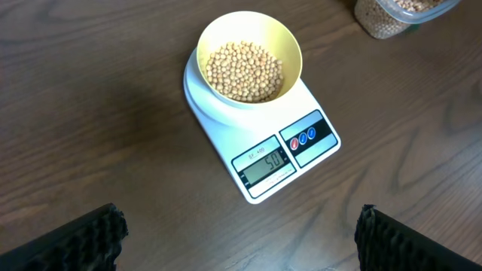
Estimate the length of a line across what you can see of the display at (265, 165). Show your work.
Actual span ≈ 5.1 cm
Endpoints: (246, 178), (280, 157)
Apparent span = √((280 − 246)² + (178 − 157)²) = 40 px
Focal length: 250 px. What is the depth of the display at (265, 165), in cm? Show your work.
Distance from the camera = focal length × actual span ÷ apparent span = 250 × 5.1 ÷ 40 = 31.9 cm
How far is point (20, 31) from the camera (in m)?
0.335
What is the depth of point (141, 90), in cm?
33.3
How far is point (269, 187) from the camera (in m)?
0.301
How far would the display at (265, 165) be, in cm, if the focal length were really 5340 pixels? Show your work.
Distance from the camera = focal length × actual span ÷ apparent span = 5340 × 5.1 ÷ 40 = 680.8 cm
